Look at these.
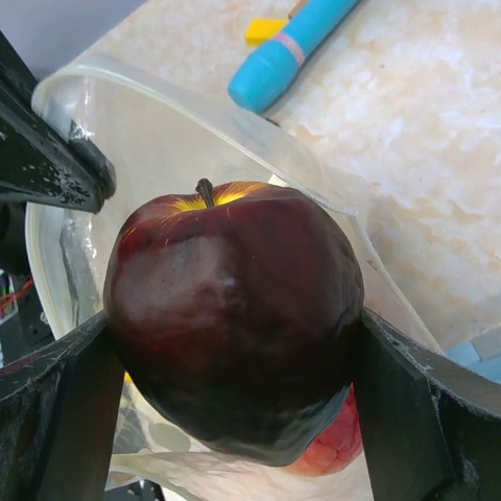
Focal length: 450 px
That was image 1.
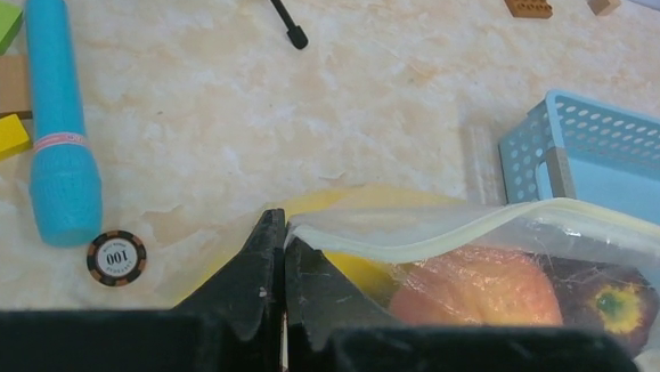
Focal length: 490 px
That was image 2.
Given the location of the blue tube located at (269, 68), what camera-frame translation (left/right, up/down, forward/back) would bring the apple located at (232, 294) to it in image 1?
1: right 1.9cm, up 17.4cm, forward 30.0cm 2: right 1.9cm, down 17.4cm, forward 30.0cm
1
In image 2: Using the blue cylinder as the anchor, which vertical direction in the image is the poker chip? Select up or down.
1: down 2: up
1
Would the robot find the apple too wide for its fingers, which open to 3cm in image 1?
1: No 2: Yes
2
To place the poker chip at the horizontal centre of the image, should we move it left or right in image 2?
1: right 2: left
1
